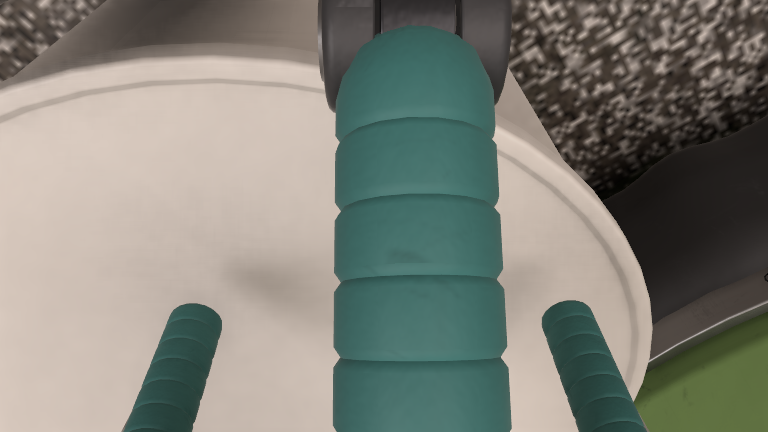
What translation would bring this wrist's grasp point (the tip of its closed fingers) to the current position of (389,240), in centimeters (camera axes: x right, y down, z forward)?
(0.0, -0.2, -9.2)

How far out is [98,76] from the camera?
4.77 inches

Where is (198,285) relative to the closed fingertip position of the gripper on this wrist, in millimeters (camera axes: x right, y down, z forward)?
(-57, 17, 34)

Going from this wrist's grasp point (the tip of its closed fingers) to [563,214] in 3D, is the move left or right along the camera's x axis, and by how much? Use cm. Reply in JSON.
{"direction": "right", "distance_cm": 5.1}

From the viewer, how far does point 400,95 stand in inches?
1.62

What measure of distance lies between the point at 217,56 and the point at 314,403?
138mm

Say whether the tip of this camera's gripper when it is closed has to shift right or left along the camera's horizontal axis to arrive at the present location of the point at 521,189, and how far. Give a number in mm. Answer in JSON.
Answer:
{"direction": "right", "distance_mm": 37}

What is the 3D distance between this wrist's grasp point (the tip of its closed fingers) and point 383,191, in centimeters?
9.1

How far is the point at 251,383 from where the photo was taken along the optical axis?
0.20 meters

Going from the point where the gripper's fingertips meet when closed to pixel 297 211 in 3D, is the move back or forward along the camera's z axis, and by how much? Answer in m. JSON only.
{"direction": "forward", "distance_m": 0.018}

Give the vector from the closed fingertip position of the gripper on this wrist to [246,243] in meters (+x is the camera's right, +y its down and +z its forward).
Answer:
(-0.040, 0.004, 0.025)

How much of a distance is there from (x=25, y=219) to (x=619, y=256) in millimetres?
169

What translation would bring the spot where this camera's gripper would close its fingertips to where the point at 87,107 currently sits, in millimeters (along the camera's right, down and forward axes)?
(-70, -29, -3)

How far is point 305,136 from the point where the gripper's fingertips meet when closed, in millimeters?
31

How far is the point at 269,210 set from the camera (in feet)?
0.49

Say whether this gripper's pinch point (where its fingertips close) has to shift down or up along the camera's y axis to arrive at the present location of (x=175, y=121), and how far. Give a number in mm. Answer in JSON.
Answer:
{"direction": "up", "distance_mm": 27}

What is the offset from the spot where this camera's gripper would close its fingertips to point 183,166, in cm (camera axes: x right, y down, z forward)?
(-5.2, -1.7, 0.8)

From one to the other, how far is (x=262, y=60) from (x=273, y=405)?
5.43 inches

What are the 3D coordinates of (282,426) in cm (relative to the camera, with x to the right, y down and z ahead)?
(-4.0, 8.4, 21.6)

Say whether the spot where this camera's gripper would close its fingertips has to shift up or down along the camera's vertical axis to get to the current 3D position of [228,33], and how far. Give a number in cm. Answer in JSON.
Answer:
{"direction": "up", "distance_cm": 5.2}
